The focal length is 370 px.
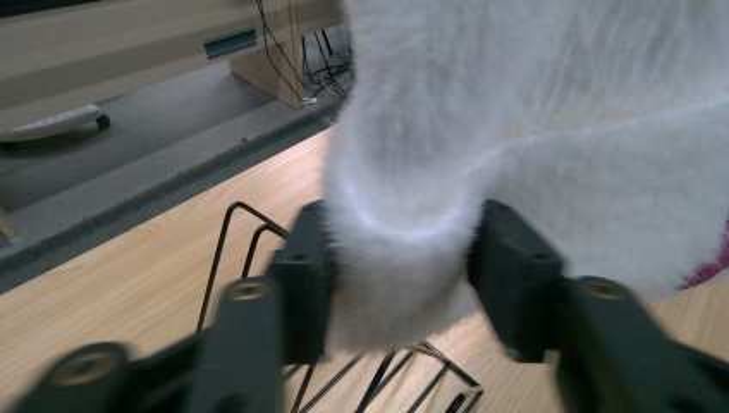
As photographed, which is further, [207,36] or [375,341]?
[207,36]

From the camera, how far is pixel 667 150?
4.27 inches

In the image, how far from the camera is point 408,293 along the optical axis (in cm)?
9.5

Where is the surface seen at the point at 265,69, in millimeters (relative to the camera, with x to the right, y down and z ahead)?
(-471, -649, 1762)

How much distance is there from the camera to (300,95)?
175.3 cm

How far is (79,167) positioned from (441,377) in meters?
1.624

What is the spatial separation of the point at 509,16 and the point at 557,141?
38 millimetres

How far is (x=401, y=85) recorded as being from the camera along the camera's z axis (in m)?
0.091

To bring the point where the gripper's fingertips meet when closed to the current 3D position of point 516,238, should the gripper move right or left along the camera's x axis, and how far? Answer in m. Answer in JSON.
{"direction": "right", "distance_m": 0.023}

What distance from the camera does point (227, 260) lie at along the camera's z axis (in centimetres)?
40.5

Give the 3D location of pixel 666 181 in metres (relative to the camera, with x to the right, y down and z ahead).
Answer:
(0.092, -0.008, 0.113)

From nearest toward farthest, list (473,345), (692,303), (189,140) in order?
(473,345) → (692,303) → (189,140)

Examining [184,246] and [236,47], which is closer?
[184,246]

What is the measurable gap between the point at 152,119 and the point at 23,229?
68.2cm

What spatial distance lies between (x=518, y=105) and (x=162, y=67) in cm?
144.9

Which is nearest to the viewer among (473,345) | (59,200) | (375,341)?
(375,341)

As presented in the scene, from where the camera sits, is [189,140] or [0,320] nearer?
[0,320]

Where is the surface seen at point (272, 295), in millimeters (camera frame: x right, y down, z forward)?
(-17, 16, 68)

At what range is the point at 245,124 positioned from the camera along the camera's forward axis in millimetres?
1659

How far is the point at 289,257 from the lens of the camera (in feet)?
0.248

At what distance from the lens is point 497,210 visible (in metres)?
0.095

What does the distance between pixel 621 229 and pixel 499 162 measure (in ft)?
0.180

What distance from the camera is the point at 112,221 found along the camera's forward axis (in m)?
1.253

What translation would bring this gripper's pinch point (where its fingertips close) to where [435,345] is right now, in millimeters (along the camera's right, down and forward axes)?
(56, 120, 230)

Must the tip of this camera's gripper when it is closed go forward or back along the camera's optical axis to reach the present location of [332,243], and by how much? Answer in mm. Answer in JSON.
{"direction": "back", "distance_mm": 25}

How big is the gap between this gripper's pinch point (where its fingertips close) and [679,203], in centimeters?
8.9

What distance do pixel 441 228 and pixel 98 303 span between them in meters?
0.398
